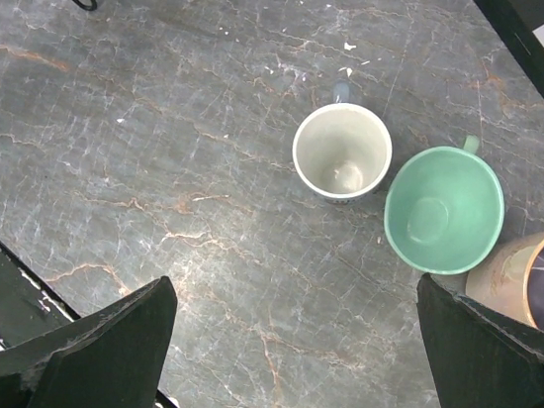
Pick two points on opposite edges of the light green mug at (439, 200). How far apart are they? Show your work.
Real size ≈ 9.5 cm
Edges: (423, 151), (463, 272)
Size in pixels = √((463 − 423)² + (272 − 151)²) = 127 px
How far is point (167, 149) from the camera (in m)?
0.40
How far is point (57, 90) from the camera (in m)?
0.42
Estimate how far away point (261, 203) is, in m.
0.39
